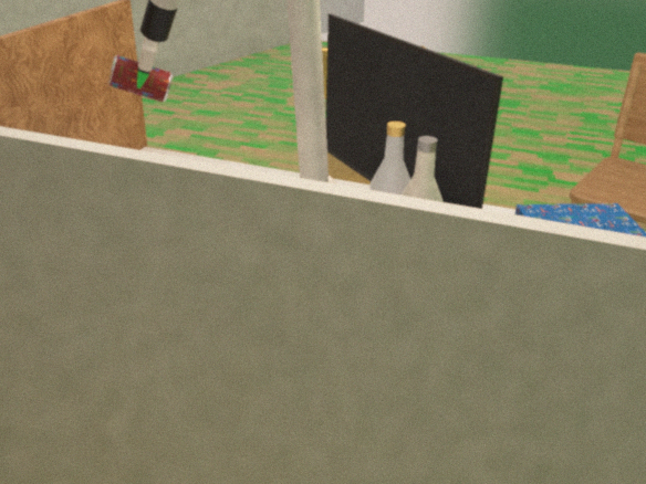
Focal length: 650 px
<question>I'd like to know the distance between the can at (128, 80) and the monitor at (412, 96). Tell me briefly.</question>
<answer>Around 0.58 meters, point to point.</answer>
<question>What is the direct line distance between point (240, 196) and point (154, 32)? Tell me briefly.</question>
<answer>Best guess: 0.77 meters.</answer>
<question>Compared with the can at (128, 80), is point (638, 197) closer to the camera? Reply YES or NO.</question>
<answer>NO</answer>
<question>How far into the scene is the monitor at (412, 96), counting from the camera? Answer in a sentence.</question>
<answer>That's 1.21 meters.</answer>
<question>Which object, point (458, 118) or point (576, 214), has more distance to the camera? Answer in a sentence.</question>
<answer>The more distant is point (576, 214).</answer>
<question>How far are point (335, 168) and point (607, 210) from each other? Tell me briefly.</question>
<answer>Estimated: 1.11 meters.</answer>
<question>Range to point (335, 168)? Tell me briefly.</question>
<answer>Roughly 2.31 meters.</answer>
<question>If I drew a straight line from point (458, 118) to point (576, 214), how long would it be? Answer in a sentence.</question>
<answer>I'd say 0.40 meters.</answer>
